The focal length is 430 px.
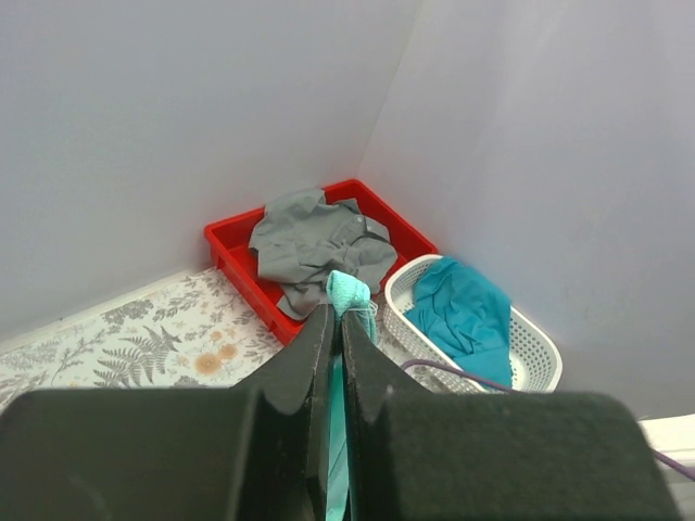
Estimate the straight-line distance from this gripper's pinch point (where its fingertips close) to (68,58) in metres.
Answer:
0.51

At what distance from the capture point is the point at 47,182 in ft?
1.81

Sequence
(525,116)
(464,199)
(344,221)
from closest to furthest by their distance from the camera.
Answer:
(525,116)
(464,199)
(344,221)

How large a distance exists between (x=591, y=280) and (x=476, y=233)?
0.23 metres

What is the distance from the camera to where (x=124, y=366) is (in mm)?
669

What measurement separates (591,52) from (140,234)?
78.1cm

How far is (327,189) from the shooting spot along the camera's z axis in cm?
101.3

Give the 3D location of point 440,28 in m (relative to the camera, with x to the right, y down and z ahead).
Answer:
(0.192, -0.448, 0.802)

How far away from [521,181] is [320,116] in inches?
15.98

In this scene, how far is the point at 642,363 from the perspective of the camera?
0.76 m

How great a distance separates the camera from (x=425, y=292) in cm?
93.8

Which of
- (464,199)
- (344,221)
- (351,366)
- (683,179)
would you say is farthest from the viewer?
(344,221)

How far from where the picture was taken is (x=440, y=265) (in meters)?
0.94

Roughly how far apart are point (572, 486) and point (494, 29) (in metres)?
0.86

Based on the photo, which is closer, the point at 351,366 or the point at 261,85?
the point at 351,366

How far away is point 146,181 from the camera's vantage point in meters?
0.66

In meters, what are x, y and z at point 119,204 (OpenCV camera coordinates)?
(-0.337, -0.092, 0.651)

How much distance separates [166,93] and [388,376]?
61.8cm

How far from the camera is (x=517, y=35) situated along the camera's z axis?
2.345 feet

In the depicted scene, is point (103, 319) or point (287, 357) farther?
point (103, 319)

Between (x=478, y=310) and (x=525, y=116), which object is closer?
(x=525, y=116)

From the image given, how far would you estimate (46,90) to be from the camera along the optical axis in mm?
483

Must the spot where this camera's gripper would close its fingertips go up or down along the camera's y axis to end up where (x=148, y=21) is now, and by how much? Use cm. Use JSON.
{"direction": "up", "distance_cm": 31.2}

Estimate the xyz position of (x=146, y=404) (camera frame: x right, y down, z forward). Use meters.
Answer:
(-0.015, 0.011, 0.032)

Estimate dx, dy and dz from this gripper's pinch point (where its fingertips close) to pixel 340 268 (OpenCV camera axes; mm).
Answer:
(4, -10, 699)

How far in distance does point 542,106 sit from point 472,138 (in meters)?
0.14

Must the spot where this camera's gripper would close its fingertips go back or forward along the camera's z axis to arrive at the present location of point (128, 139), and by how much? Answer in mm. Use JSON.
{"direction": "forward", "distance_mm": 444}
